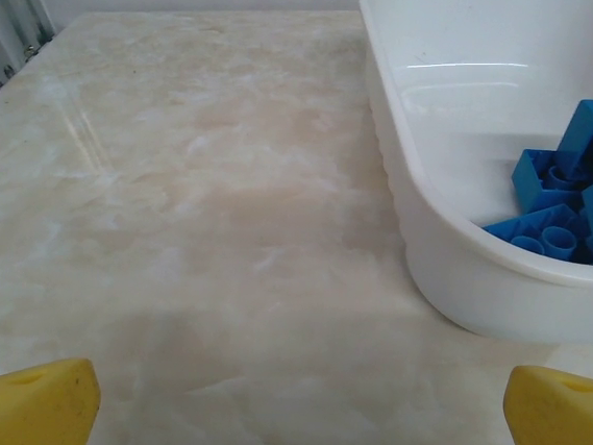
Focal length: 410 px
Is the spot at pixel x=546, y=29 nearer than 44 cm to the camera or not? Yes
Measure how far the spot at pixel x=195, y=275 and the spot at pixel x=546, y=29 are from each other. Approx. 28.2 cm
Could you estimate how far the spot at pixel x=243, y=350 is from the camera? Approx. 16.6 cm
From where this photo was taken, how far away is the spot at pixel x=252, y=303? Approx. 18.2 cm
